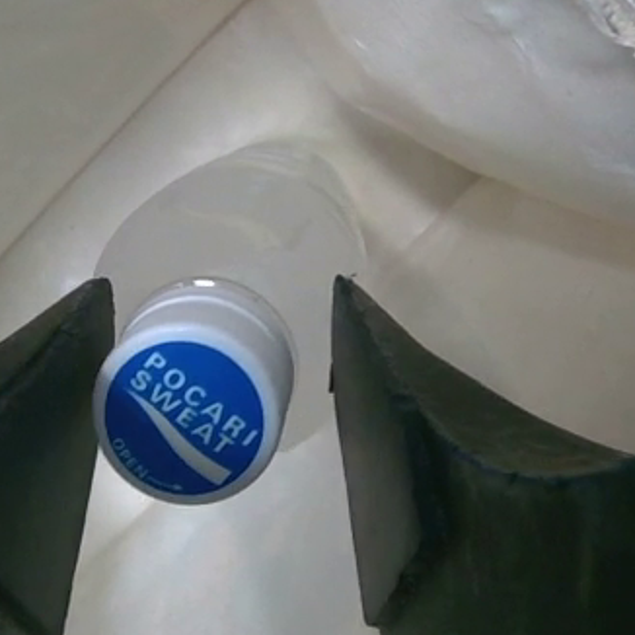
Edge to edge, the Pocari Sweat bottle cap at [195, 384] spans 2.8 centimetres.
